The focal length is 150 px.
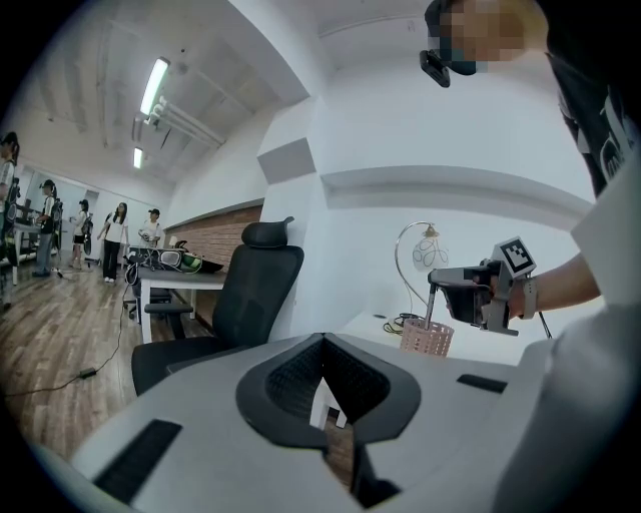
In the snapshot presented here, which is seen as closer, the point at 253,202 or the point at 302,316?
the point at 302,316

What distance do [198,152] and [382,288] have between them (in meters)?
4.369

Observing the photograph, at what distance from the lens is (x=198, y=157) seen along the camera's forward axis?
2.633m

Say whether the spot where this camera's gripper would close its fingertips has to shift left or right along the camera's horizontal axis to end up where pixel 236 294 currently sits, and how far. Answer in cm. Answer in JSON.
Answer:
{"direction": "left", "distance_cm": 43.6}

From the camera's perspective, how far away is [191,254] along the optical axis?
104.3 centimetres

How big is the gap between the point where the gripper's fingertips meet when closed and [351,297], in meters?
0.757

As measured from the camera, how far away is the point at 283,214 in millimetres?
884

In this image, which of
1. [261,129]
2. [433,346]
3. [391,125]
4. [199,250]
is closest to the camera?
[433,346]

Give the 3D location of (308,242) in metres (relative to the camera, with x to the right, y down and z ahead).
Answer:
(-0.066, -0.075, 0.807)

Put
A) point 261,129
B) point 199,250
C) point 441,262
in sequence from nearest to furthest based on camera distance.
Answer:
point 441,262, point 261,129, point 199,250

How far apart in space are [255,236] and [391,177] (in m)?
0.810

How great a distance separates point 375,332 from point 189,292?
2.460 m

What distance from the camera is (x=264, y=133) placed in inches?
54.12

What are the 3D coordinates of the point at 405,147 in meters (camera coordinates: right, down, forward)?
(0.440, -0.574, 0.632)

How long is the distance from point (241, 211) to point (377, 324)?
159.1cm

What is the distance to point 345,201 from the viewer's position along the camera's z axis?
92.5 centimetres

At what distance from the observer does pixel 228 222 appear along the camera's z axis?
5.119 ft

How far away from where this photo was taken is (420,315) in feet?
2.143

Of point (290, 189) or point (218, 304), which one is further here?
point (290, 189)

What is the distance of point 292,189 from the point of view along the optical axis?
0.888 m

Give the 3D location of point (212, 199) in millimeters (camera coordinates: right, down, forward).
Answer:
(-1382, -728, 1621)

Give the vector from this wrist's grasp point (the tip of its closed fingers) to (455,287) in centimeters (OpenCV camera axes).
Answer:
(22.3, -0.1, 9.8)

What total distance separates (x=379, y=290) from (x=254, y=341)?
2.123 ft

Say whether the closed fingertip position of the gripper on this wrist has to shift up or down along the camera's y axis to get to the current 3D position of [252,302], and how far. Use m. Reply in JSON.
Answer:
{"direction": "down", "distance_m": 0.150}

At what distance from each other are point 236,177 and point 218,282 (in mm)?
1138

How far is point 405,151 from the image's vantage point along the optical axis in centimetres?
63.0

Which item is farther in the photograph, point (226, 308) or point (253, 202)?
point (253, 202)
